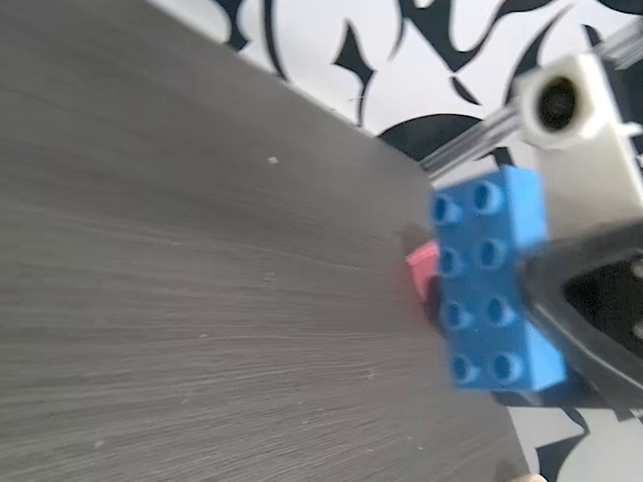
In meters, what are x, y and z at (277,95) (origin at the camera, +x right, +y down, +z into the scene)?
(-0.040, -0.140, 0.575)

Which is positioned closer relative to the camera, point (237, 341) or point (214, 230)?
point (237, 341)

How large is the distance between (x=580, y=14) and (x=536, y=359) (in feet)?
2.265

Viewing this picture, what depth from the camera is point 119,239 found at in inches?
13.27

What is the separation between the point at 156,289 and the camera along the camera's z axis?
0.341m

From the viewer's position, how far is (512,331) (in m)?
0.142

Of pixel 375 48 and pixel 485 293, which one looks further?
pixel 375 48

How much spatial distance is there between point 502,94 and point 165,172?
0.572 m

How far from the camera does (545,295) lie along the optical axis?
135mm

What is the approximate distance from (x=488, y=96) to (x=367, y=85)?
21.0 cm

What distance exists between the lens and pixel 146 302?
33.0cm

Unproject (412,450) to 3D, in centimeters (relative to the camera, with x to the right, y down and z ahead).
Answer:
(9.1, 19.2, 47.2)

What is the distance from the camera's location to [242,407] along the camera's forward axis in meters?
0.345

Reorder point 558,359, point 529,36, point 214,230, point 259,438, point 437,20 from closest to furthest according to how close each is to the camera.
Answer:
point 558,359 < point 259,438 < point 214,230 < point 437,20 < point 529,36

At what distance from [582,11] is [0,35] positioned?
2.150 ft

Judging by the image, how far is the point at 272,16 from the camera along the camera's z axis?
0.576m

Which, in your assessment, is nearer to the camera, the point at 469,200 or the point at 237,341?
the point at 469,200

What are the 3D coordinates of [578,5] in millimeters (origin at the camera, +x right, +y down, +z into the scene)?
(341, -288, 667)

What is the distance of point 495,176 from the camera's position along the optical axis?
0.486ft

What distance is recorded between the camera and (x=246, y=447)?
332mm

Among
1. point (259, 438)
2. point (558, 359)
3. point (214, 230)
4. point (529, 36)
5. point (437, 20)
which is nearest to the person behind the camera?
point (558, 359)

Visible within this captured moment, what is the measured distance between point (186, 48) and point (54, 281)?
0.261m

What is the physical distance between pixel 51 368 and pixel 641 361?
265mm
